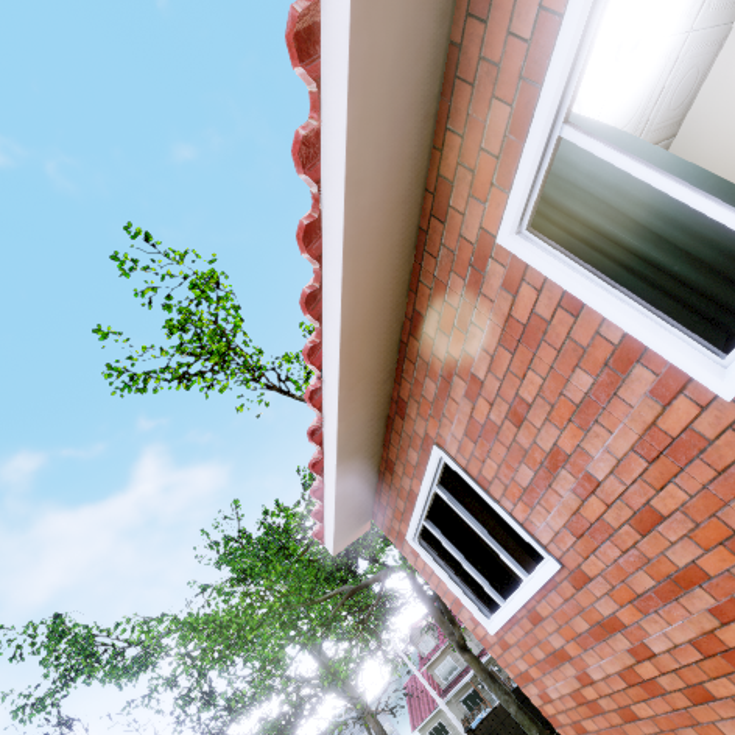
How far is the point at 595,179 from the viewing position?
2.38 metres

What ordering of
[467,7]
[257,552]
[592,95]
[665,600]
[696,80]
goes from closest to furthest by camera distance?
[467,7], [665,600], [592,95], [696,80], [257,552]

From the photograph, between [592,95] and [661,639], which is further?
[592,95]

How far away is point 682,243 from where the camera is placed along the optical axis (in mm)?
2148

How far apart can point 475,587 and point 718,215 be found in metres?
4.51

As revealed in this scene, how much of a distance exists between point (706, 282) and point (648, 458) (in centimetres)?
96

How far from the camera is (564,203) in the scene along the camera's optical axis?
2.54 m

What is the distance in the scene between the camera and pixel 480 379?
3.41 meters

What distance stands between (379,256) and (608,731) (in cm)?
453

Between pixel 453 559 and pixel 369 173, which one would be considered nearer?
pixel 369 173

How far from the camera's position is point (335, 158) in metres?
2.62

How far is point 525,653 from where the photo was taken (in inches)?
182

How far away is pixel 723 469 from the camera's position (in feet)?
7.32

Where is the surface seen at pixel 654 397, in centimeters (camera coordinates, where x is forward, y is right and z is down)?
(238, 144, 16)

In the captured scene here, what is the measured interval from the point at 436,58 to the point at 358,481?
12.8 feet

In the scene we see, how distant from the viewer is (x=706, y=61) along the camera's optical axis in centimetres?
467

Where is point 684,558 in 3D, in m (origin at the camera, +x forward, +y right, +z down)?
(2.62, 1.81, 1.09)

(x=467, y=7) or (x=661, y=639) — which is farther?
(x=661, y=639)

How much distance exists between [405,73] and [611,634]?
3871mm

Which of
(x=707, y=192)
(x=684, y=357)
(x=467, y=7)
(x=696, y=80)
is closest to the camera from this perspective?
(x=707, y=192)

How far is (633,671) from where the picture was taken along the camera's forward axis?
11.2 ft

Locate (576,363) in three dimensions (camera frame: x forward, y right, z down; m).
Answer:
(2.69, 1.17, -0.02)

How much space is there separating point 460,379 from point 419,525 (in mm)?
2366
